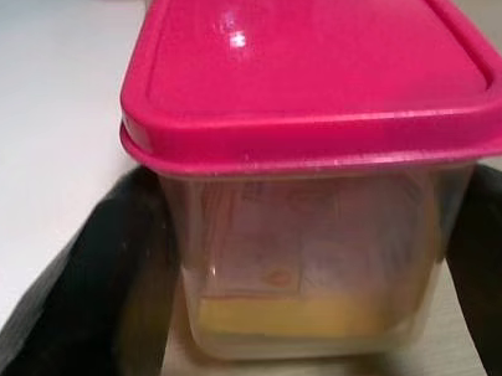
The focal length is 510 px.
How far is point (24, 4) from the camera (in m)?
0.37
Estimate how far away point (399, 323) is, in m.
0.11
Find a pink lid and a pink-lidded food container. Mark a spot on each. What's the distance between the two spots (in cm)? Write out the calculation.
Pink lid: pixel (312, 57), depth ≈ 9.4 cm
Pink-lidded food container: pixel (316, 103), depth ≈ 7.9 cm
Offset in the image plane ≈ 1.0 cm
Depth offset = 9.4 − 7.9 = 1.5 cm
Distance = √(offset in the image plane² + depth offset²) = √(1.0² + 1.5²) = 1.8 cm
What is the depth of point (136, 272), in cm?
6.9
